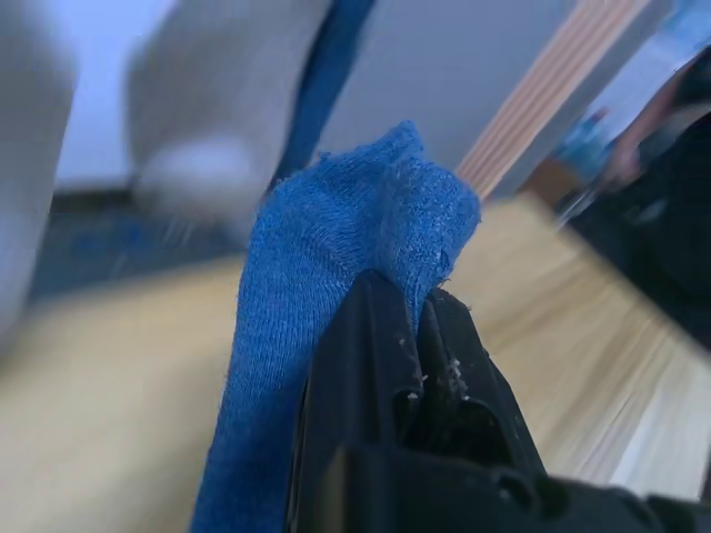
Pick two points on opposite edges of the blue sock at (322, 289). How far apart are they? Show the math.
Actual size ≈ 9.5 cm
Edges: (204, 471), (419, 142)
Size in pixels = √((419 - 204)² + (471 - 142)²) = 393 px
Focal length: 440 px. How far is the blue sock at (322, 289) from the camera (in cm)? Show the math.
Depth = focal length × actual size / size in pixels = 440 × 9.5 / 393 = 10.6 cm
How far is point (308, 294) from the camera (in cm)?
9.5
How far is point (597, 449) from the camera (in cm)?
28.4
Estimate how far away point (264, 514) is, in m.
0.085
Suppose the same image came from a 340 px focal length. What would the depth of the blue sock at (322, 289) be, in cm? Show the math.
Depth = focal length × actual size / size in pixels = 340 × 9.5 / 393 = 8.2 cm
